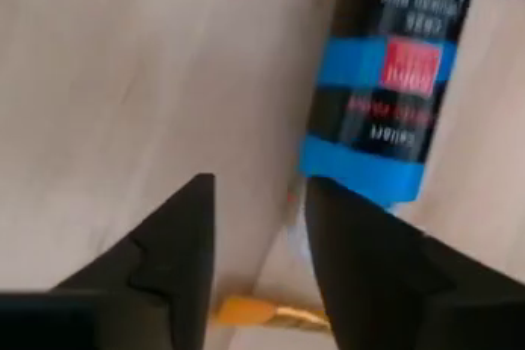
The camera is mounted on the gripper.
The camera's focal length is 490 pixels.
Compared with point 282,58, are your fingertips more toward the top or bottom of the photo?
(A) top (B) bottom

B

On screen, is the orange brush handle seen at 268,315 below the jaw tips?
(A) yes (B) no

A

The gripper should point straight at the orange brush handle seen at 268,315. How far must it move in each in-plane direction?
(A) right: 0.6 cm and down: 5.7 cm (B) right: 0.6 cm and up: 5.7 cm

A

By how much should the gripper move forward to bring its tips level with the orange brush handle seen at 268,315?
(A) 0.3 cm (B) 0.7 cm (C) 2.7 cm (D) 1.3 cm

C

